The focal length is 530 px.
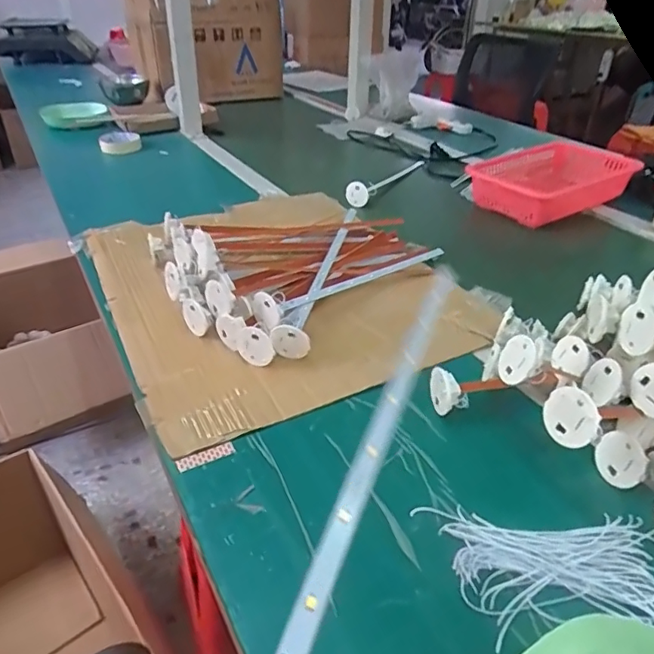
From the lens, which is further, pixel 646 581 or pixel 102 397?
pixel 102 397

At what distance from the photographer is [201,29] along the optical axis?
5.057ft

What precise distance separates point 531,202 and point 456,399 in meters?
0.485

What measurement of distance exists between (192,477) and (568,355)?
1.070 feet

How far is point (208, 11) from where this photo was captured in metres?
1.532

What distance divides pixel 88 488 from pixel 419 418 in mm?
1164

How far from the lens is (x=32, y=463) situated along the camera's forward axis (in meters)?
1.012

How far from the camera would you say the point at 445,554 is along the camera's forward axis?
1.116 ft

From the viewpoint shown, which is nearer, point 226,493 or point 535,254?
point 226,493

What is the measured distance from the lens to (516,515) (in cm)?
41.0

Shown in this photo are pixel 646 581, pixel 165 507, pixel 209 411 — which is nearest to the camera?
pixel 646 581

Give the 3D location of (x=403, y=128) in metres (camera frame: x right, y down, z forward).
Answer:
(0.195, -0.505, 1.364)

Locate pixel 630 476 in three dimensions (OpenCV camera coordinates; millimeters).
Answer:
(215, 106, 380)

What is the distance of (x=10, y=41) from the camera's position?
2315 mm

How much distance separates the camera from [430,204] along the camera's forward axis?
1.063 meters

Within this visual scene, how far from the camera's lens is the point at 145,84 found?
1.501 m

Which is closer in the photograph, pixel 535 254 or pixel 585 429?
pixel 585 429

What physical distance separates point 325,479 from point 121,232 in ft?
1.644

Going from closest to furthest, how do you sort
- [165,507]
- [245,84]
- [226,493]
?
1. [226,493]
2. [165,507]
3. [245,84]

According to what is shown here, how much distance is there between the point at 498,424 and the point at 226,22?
1.571 metres

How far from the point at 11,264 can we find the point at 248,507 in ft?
5.368

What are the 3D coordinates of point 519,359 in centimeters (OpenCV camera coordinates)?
(14.9, 2.5, 41.5)

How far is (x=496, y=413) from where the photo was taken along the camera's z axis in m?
0.445
